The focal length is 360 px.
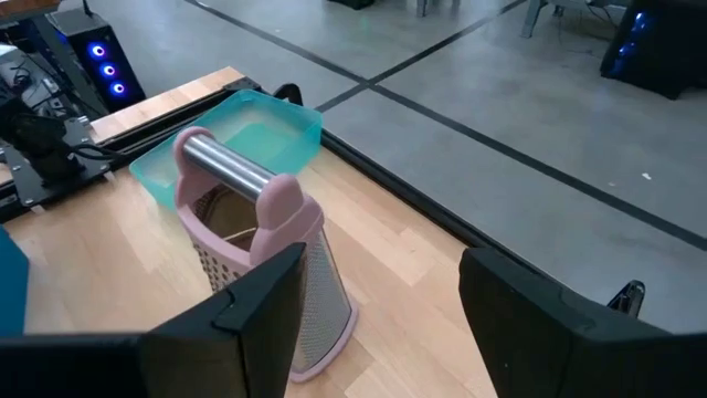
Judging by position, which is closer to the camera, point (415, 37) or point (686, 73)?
point (686, 73)

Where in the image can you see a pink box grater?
(260, 260)

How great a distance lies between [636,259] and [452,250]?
1.446m

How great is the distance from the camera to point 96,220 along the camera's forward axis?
539 mm

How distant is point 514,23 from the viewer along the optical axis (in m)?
3.048

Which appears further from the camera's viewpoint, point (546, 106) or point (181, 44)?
point (181, 44)

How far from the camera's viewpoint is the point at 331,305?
0.349 meters

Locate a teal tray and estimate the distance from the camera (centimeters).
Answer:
[238, 132], 67.2 centimeters

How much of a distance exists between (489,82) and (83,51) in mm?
2497

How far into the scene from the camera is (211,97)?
745 millimetres

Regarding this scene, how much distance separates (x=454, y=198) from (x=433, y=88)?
0.991 m

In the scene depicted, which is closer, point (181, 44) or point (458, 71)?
point (458, 71)

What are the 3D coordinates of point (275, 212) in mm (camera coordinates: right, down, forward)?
(-49, 11, 233)

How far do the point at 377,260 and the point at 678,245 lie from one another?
1695 mm

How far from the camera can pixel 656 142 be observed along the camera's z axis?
196.6 cm

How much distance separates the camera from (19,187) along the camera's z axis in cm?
55.9

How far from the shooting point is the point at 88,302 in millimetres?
446

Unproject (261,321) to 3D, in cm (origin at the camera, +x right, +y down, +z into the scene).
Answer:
(-1.7, 2.3, 6.7)

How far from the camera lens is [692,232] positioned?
60.73 inches
